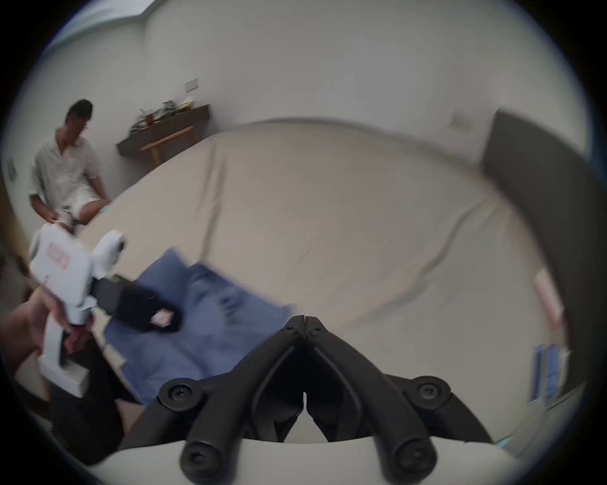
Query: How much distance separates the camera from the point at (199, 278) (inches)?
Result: Looks like 10.4 inches.
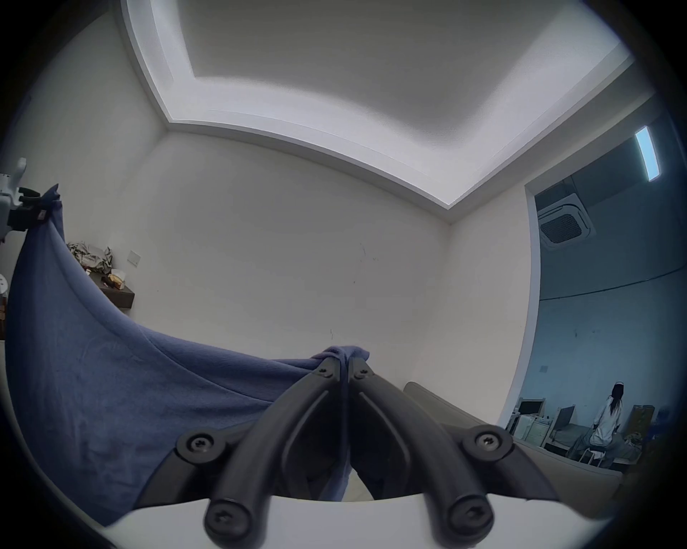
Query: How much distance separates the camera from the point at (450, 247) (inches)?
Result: Looks like 61.9 inches.
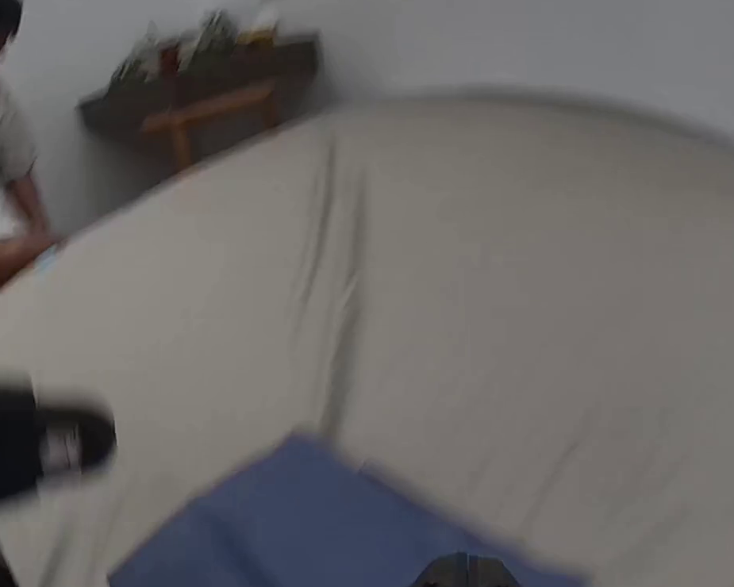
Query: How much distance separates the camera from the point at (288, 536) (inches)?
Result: Looks like 9.8 inches.
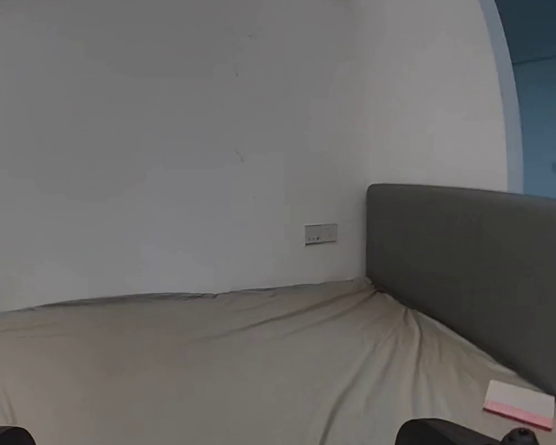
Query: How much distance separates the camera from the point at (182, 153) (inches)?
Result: Looks like 54.2 inches.
